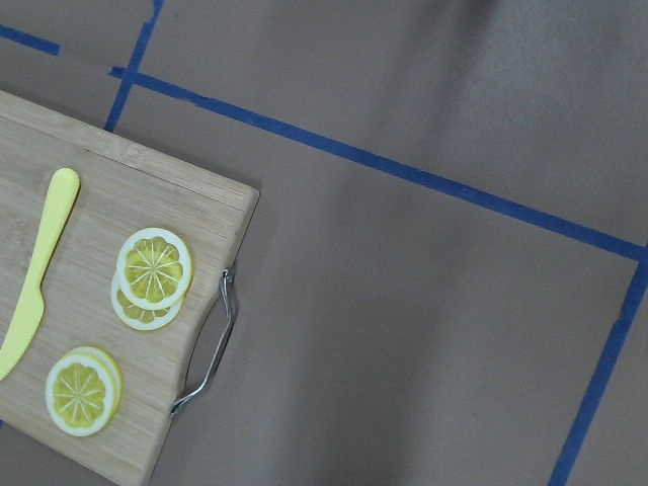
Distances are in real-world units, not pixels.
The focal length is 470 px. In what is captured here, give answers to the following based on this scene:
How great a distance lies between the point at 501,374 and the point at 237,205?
216 mm

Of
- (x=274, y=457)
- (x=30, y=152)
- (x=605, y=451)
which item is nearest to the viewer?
(x=605, y=451)

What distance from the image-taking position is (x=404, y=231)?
0.330m

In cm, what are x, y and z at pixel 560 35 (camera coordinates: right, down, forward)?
(15.9, -13.9, 31.6)

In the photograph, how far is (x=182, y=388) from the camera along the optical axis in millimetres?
348

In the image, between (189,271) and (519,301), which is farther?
(189,271)

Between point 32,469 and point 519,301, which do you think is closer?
point 519,301

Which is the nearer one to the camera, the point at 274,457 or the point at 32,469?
the point at 274,457

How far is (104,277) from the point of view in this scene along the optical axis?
0.352 m

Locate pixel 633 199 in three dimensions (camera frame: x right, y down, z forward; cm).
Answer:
(20.0, -2.7, 30.3)

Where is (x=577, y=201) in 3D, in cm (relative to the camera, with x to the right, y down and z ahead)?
(16.7, -2.6, 31.0)

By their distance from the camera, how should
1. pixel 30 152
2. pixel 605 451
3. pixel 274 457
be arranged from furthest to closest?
pixel 30 152 > pixel 274 457 > pixel 605 451

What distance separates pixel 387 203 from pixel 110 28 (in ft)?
0.880

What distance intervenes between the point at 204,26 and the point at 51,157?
0.519ft

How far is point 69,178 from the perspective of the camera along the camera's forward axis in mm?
356

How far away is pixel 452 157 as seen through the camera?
32.6 cm

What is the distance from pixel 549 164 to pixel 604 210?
0.046 meters

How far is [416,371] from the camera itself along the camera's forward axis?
32.4cm

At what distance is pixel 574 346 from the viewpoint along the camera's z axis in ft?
1.004

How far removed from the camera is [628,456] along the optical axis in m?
0.297

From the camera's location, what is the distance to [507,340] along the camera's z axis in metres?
0.314

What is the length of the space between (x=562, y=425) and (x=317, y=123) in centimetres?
26.6
